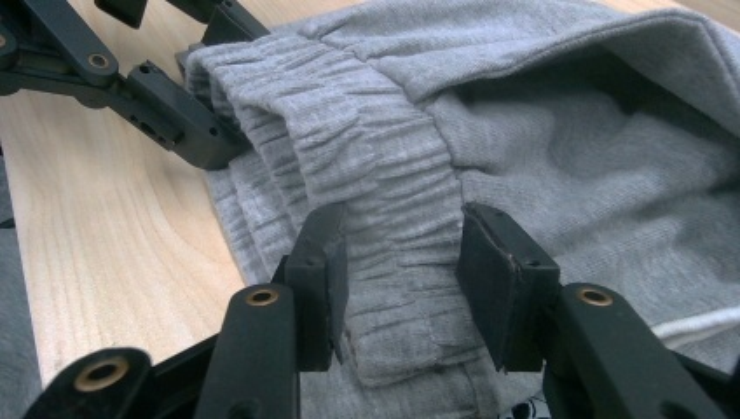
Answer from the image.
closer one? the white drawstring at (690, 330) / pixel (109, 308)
Should be the white drawstring at (690, 330).

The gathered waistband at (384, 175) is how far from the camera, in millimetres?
It's about 94 mm away.

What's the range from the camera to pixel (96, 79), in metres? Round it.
Roughly 0.11 m from the viewpoint.

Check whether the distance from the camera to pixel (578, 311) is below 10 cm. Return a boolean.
true

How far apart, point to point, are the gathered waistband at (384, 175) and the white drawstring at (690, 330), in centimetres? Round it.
Straight line: 9 cm.

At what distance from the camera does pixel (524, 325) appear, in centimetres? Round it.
The depth is 7 cm.

